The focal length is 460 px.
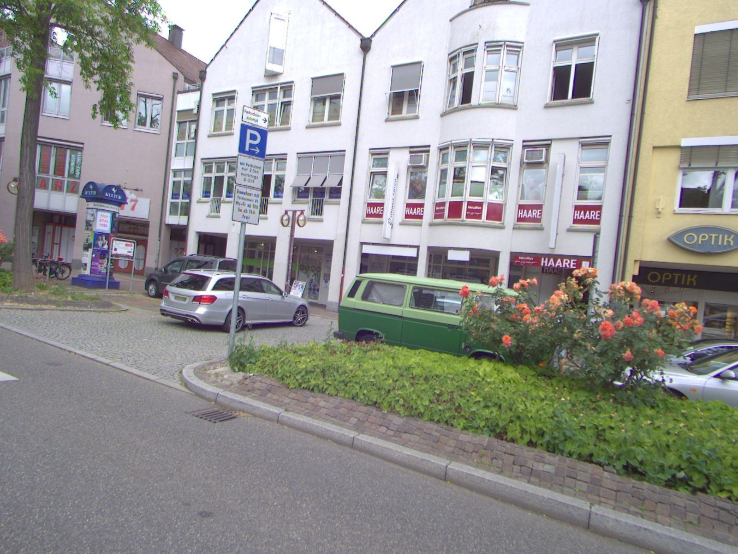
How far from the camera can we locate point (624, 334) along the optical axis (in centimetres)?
491

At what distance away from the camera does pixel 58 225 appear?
28.4 metres

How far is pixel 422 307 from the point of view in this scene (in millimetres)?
10729

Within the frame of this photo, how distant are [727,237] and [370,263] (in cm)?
1332

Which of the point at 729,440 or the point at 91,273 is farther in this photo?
the point at 91,273

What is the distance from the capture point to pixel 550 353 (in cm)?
634

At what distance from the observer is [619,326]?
19.1 ft

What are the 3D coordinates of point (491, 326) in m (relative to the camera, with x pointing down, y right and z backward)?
(0.64, 1.63, -6.16)

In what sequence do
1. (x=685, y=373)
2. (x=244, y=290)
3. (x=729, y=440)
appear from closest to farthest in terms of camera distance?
(x=729, y=440) < (x=685, y=373) < (x=244, y=290)

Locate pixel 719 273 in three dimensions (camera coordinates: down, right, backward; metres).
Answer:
(-0.09, 11.69, -15.88)

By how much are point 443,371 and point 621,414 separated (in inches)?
78.2

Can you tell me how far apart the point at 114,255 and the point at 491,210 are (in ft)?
48.1

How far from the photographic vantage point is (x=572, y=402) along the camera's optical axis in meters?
4.85

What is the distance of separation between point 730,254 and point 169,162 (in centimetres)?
2714

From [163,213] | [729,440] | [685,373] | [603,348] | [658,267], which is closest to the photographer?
[729,440]

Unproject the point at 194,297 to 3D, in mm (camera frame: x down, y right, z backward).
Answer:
(464, -4216, -10798)

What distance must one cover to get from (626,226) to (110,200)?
19007 mm

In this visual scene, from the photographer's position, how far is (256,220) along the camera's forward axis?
21.6 ft

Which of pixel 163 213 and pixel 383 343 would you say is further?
pixel 163 213

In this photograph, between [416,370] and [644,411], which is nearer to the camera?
[644,411]

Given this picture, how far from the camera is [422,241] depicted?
1829 centimetres

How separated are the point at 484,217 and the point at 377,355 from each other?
11.3 metres

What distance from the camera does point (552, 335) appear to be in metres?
6.34
